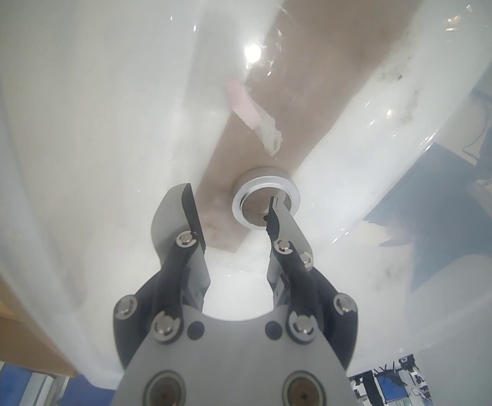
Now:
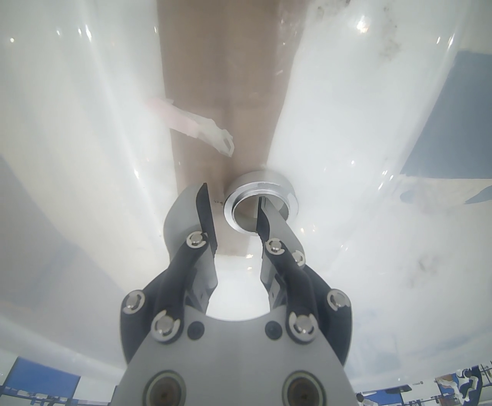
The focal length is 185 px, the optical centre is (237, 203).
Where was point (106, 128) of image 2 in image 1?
[166, 85]
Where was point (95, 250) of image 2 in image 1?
[58, 217]
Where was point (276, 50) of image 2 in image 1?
[345, 88]
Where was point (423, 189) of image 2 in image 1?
[387, 220]
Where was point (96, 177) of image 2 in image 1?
[119, 131]
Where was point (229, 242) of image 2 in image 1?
[225, 237]
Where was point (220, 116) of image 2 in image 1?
[282, 119]
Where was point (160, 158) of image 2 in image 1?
[206, 136]
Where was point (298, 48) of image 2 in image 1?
[359, 93]
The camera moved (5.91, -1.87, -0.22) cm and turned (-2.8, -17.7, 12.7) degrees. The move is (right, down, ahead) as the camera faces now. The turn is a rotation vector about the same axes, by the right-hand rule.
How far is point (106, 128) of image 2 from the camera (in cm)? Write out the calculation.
Same point in image 1: (166, 85)
Lens distortion: too large to triangulate
Estimated depth ≈ 11.1 cm
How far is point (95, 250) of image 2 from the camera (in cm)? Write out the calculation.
Same point in image 1: (58, 217)
Lens distortion: too large to triangulate
Estimated depth ≈ 19.5 cm
